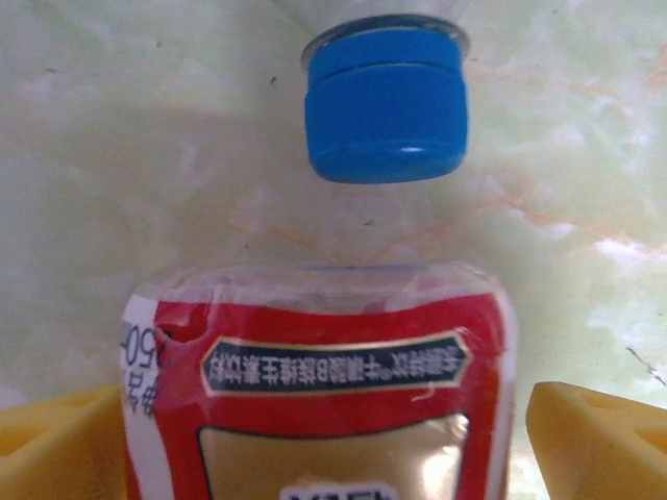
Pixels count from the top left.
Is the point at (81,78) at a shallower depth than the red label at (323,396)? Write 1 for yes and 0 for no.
0
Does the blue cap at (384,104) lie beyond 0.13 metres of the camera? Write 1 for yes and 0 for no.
0
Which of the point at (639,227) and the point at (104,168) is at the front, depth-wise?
point at (104,168)
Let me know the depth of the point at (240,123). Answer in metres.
0.102
